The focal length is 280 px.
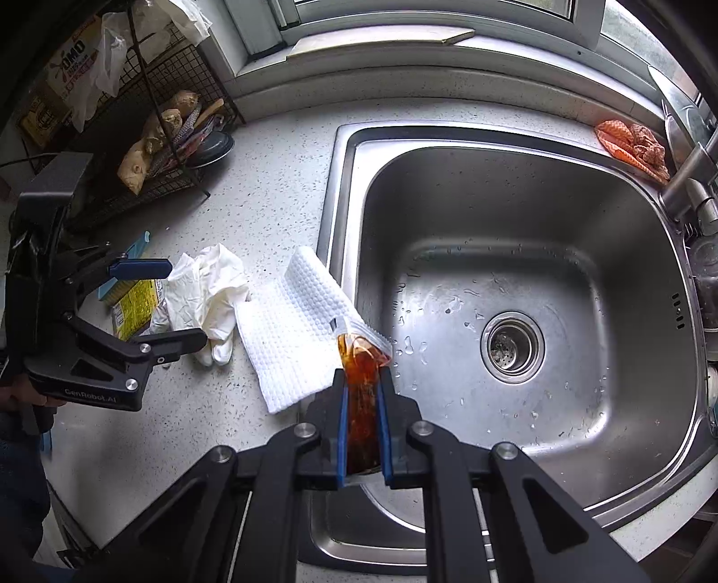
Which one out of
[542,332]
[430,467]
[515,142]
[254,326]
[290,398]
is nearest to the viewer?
[430,467]

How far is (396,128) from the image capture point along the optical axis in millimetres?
243

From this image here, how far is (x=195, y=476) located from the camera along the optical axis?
0.162ft

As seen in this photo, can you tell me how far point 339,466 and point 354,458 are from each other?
35 millimetres

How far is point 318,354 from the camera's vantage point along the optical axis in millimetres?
162

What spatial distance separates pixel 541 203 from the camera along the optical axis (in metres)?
0.28

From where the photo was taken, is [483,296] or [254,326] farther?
[483,296]

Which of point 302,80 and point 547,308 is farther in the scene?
point 547,308

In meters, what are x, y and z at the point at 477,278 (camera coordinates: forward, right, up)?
(0.375, 0.167, 0.039)

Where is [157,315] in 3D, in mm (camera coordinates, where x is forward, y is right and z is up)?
(187, -176, -9)

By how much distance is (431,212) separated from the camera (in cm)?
33.0

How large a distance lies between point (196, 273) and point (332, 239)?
106mm

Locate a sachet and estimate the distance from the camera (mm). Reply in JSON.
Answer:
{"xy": [361, 358], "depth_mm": 111}

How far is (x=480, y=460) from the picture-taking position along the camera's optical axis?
6.2 centimetres

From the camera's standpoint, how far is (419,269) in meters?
0.39

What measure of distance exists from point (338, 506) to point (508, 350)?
0.31m

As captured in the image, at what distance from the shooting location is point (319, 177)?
0.24 metres

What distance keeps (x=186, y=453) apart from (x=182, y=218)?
0.815 feet
